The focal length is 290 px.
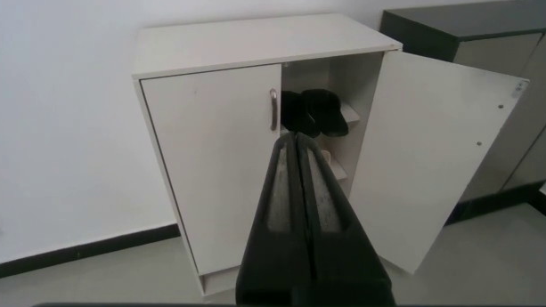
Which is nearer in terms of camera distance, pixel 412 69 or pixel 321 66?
pixel 412 69

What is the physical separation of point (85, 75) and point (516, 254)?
1.655 metres

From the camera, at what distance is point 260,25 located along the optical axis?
0.691 m

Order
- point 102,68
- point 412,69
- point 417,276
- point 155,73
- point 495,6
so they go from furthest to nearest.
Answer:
point 417,276 → point 495,6 → point 102,68 → point 412,69 → point 155,73

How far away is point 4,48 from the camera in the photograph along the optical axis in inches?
25.03

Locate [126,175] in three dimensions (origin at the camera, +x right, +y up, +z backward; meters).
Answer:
(-0.465, -0.070, -0.921)

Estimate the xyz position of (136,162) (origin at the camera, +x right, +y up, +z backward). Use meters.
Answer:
(-0.423, -0.027, -0.905)

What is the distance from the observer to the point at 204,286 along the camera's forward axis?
0.989 metres

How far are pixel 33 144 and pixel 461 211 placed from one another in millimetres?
1560

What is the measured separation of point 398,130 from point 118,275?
40.85 inches

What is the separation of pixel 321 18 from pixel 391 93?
10.71 inches

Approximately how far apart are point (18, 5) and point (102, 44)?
0.158m

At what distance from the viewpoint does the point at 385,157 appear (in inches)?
29.52

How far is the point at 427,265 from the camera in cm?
111.6

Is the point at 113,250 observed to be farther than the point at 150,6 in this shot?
Yes

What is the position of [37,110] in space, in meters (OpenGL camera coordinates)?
(-0.591, 0.107, -0.728)

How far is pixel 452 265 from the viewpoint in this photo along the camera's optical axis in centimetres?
113.8

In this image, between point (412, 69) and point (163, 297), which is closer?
point (412, 69)

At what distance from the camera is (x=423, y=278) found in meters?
1.082

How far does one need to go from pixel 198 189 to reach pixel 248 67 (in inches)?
11.70

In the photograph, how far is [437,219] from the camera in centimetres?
74.7

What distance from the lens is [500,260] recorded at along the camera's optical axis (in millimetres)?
1177

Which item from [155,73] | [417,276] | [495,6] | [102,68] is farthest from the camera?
[417,276]
